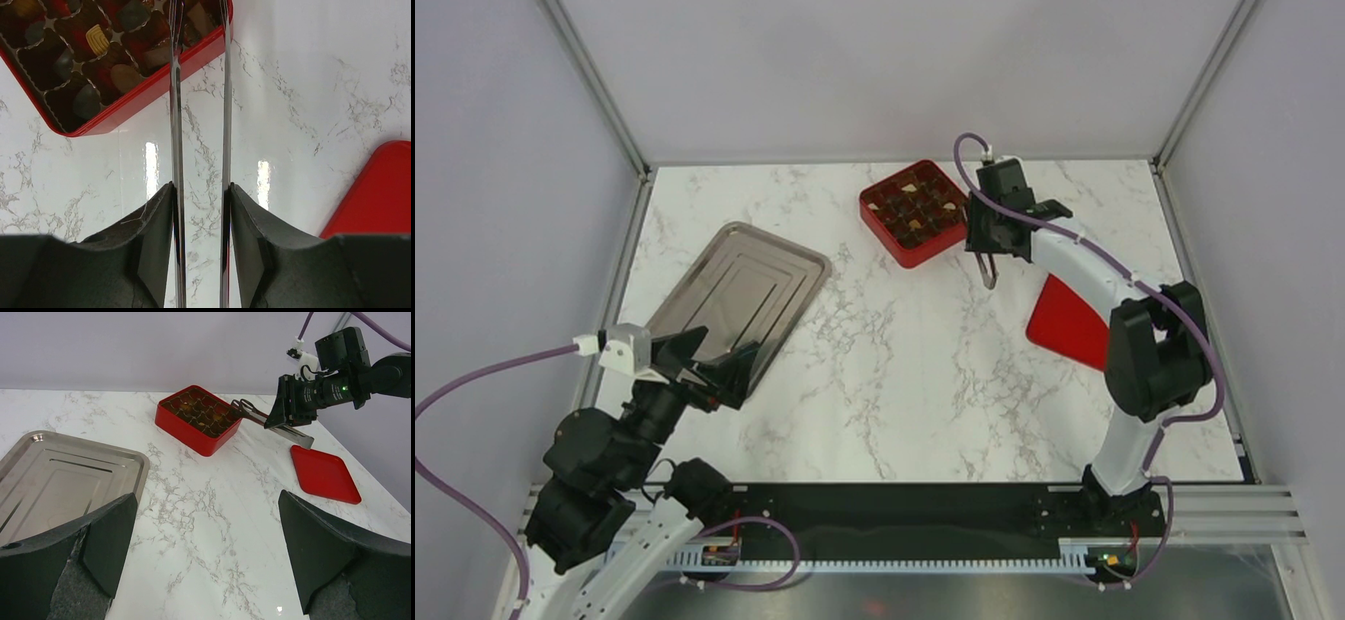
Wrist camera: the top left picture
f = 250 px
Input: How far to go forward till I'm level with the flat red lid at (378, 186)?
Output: 5.2 cm
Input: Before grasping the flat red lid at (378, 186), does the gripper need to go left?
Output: no
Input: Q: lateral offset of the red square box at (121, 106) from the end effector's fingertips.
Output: left 6.6 cm
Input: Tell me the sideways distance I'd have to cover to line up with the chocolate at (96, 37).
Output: left 9.6 cm
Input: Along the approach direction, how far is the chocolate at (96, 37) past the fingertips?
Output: 14.9 cm
